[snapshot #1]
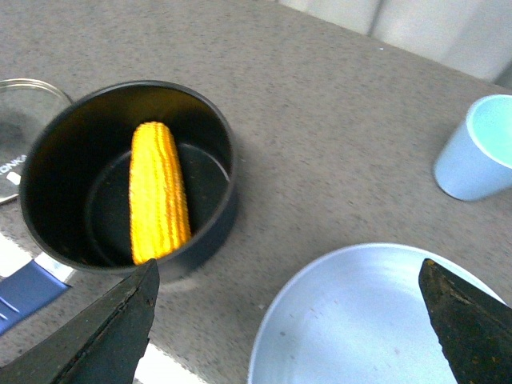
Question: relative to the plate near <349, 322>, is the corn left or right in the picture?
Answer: left

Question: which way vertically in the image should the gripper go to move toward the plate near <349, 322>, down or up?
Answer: down

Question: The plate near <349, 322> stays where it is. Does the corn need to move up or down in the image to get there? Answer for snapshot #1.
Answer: down

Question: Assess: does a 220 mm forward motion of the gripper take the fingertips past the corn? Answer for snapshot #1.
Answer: yes

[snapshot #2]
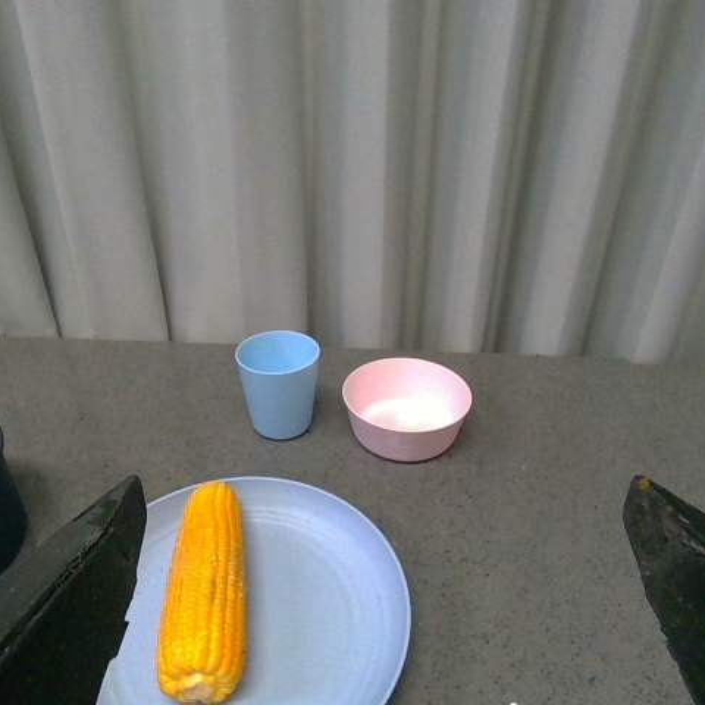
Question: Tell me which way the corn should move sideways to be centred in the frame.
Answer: right

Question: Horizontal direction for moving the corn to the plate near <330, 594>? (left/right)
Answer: right

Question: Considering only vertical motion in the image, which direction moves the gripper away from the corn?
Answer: up

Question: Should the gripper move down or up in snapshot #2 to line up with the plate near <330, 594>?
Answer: down

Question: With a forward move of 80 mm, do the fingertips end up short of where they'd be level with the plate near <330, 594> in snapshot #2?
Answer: yes

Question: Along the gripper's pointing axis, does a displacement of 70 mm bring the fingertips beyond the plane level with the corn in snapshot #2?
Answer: no

